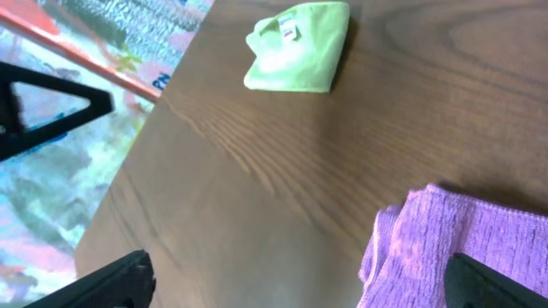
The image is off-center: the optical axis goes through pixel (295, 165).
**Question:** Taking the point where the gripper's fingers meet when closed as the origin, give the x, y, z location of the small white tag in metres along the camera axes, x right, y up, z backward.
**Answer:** (-0.012, 0.235, -0.322)

